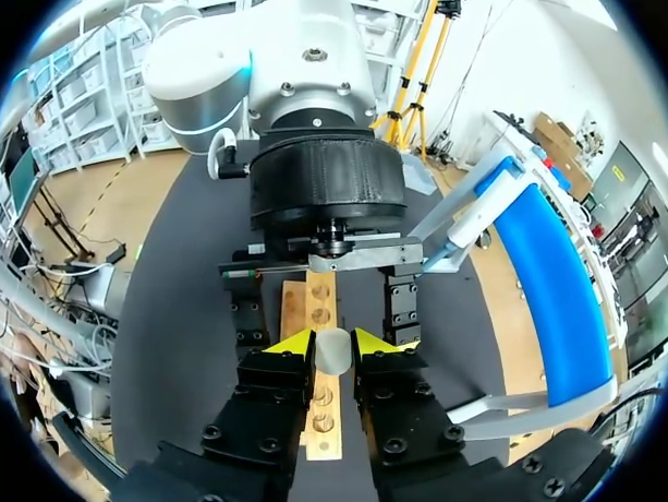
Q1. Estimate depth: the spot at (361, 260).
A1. about 14 centimeters

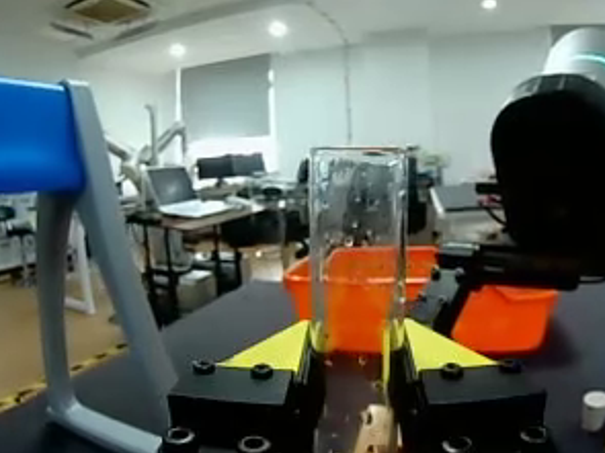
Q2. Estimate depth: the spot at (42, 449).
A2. about 27 centimeters

